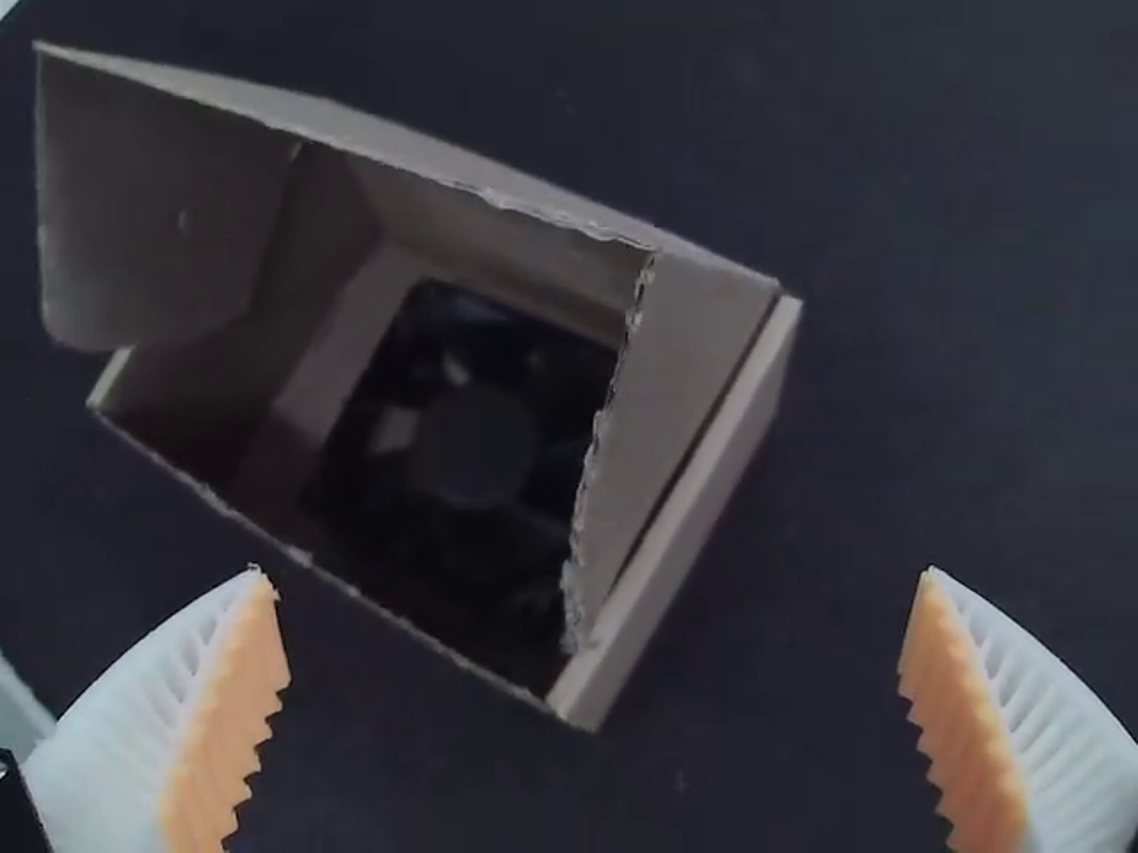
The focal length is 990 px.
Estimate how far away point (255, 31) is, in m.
0.439
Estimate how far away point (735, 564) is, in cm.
32.6
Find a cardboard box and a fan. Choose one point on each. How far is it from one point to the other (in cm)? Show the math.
Cardboard box: pixel (242, 231), depth ≈ 29.8 cm
Fan: pixel (464, 430), depth ≈ 34.1 cm
Difference across the image ≈ 9.6 cm
Depth difference = 34.1 - 29.8 = 4.3 cm
Total distance = √(difference across the image² + depth difference²) = √(9.6² + 4.3²) = 10.5 cm
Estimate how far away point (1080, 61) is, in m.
0.387
